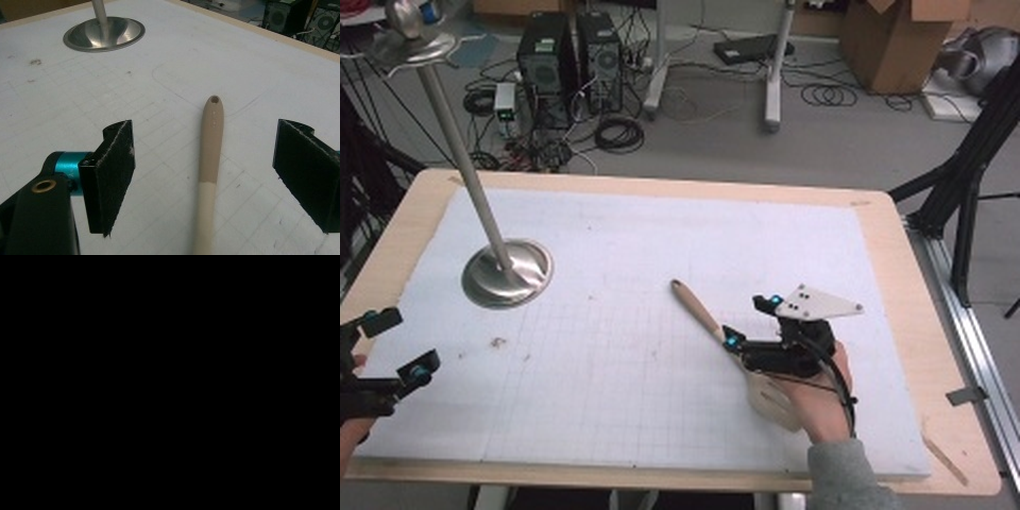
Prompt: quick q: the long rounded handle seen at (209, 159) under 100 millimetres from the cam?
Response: No

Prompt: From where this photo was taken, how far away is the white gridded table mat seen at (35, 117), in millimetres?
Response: 275

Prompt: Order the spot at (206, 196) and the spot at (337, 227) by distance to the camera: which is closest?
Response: spot at (337, 227)

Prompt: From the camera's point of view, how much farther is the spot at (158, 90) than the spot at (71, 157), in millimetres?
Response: 221

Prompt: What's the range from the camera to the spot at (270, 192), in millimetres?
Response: 192

